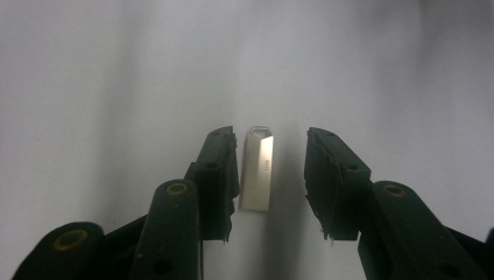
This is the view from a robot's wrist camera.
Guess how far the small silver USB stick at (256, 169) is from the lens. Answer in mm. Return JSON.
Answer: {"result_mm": 118}
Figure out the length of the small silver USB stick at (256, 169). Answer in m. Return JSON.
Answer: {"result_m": 0.04}
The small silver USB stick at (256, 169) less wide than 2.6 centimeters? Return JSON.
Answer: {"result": true}
